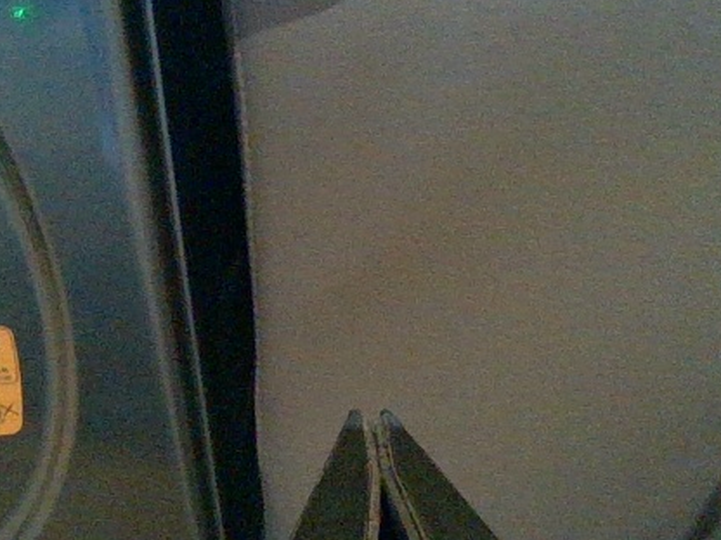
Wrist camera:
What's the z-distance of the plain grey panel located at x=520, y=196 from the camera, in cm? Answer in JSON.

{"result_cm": 26.0}

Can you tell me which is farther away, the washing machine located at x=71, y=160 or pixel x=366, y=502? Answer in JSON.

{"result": "washing machine located at x=71, y=160"}

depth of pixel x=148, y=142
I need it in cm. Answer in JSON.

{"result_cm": 24.3}

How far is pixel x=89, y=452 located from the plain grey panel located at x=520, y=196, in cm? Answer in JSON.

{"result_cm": 22.0}

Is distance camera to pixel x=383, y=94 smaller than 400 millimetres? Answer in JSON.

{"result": true}

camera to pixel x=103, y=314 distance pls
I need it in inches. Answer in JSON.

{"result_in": 10.6}

